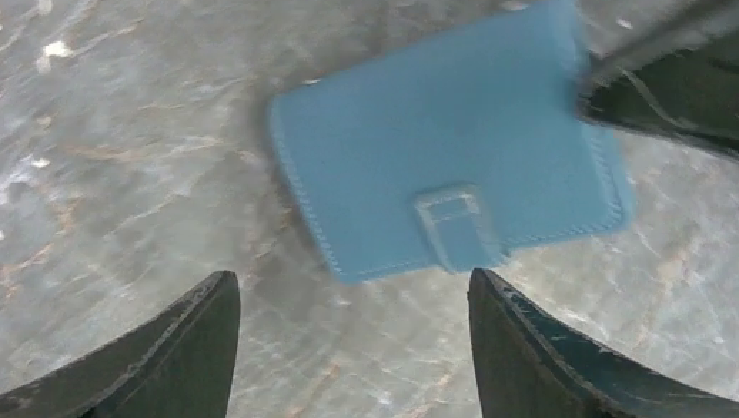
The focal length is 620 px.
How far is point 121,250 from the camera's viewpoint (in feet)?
0.753

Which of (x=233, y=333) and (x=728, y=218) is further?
(x=728, y=218)

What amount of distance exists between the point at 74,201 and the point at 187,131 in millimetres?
49

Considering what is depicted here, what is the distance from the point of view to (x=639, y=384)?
82mm

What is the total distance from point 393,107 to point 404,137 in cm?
1.0

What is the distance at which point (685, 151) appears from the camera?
0.257m

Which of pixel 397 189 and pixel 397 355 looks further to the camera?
pixel 397 355

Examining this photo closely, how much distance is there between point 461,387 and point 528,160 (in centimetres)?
10.7

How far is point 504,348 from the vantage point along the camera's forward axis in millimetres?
115

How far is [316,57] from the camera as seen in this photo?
0.237 metres

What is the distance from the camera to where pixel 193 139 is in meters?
0.232

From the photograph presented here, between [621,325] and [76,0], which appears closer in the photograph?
[76,0]

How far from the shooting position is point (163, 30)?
230 mm

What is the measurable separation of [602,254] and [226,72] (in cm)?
16.7

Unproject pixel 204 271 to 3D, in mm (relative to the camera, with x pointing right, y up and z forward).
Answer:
(-63, -24, 234)

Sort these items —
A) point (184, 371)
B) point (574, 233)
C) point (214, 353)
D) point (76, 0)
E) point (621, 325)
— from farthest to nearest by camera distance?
point (621, 325) > point (76, 0) > point (574, 233) > point (214, 353) > point (184, 371)

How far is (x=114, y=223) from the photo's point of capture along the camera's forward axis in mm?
229

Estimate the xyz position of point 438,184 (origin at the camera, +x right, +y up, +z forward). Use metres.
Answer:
(0.022, 0.008, 0.197)

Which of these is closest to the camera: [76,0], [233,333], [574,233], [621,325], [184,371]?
[184,371]

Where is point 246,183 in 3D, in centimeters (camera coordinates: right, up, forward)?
(-4.7, 1.0, 23.5)

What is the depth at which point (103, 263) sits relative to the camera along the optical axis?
229 millimetres

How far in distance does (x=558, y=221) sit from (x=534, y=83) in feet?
0.146

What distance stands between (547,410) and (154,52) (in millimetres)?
196
